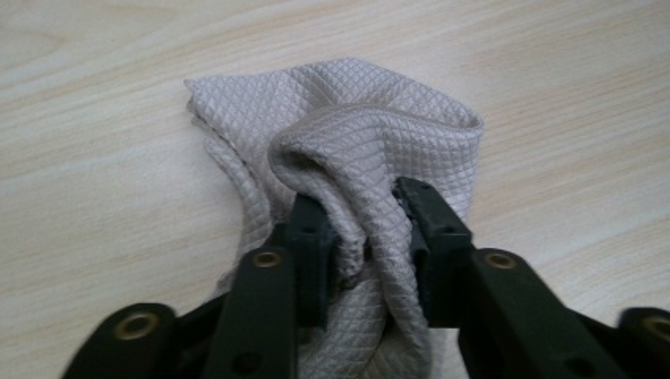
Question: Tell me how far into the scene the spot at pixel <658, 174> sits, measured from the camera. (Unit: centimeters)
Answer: 12.6 cm

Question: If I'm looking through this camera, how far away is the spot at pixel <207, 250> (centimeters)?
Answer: 11.1 cm

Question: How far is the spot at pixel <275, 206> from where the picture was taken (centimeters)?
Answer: 9.6 cm

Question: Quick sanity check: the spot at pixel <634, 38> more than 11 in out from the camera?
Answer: no

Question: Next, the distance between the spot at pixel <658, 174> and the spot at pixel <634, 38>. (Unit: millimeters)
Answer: 58 mm

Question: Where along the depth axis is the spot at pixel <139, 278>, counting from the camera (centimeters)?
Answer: 10.8 cm

